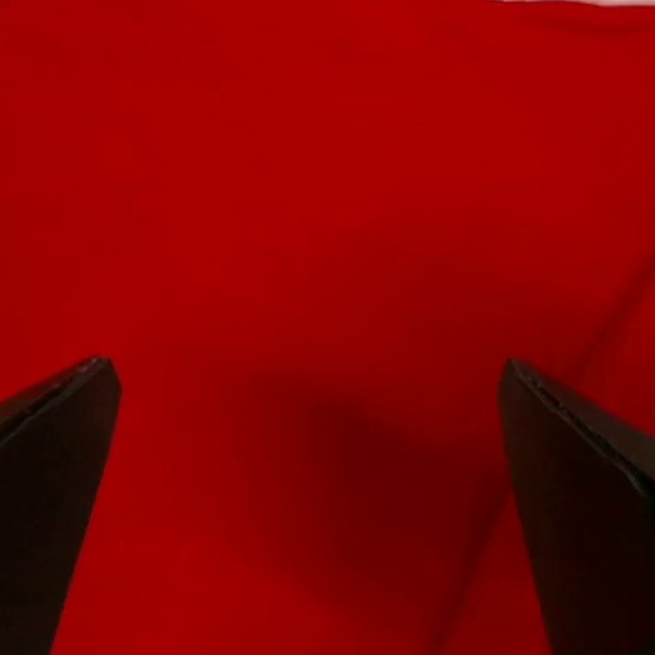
Tell me how much farther the gripper must advance to line up with the cloth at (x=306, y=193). (Unit: m) Roughly is fine. Format: JSON
Answer: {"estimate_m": 0.10}
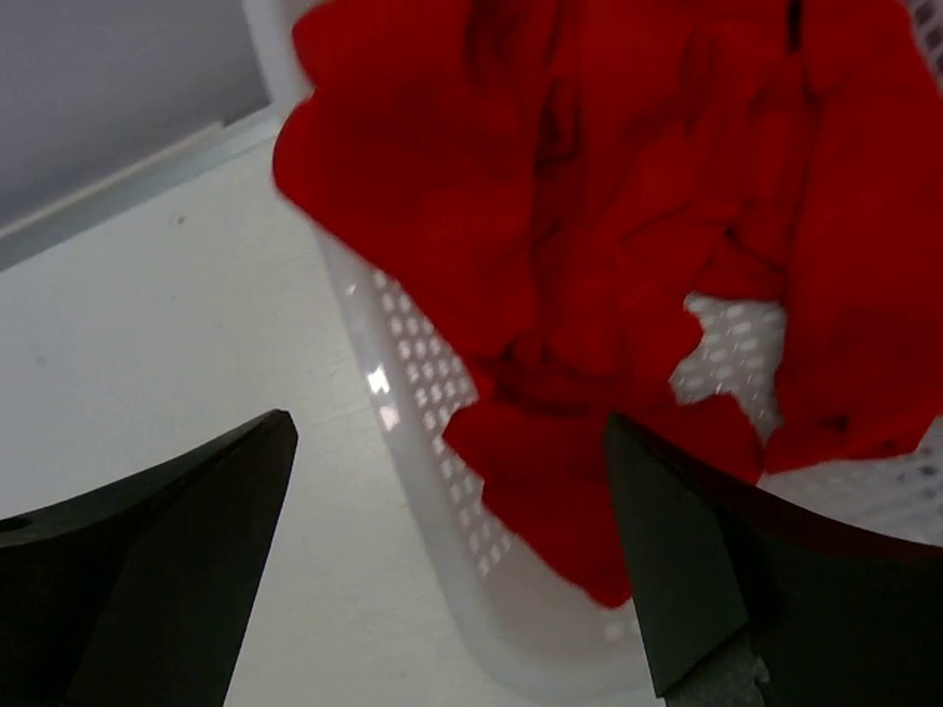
Tell me how much farther the gripper must advance to line up with the cloth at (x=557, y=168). (Unit: m) Roughly is fine. Format: JSON
Answer: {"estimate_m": 0.16}
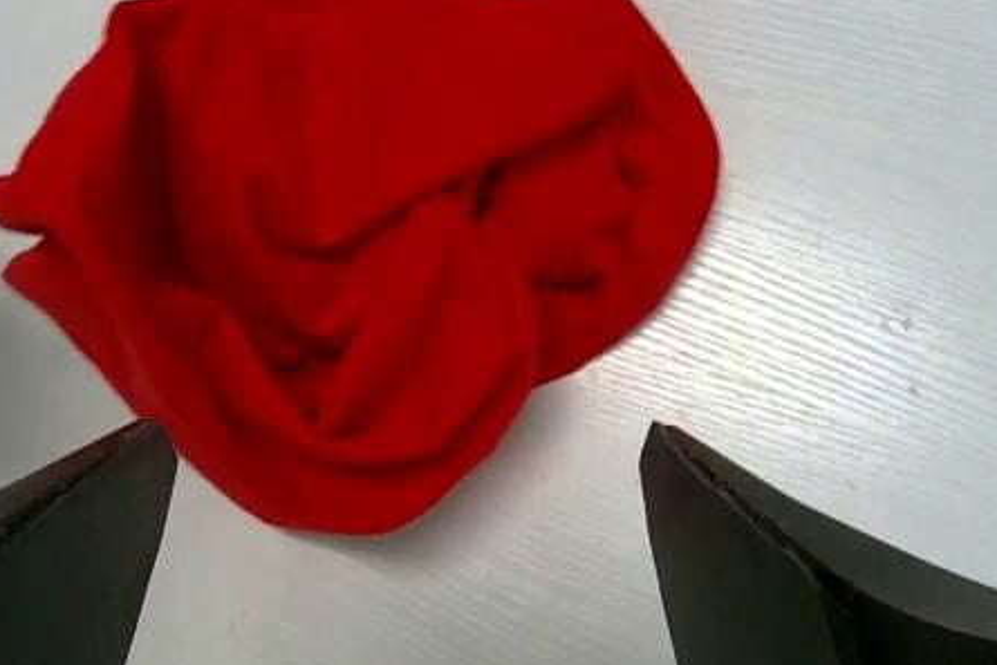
Tell me how much farther the gripper must advance to line up with the cloth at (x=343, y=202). (Unit: m) Roughly is fine. Format: JSON
Answer: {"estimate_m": 0.13}
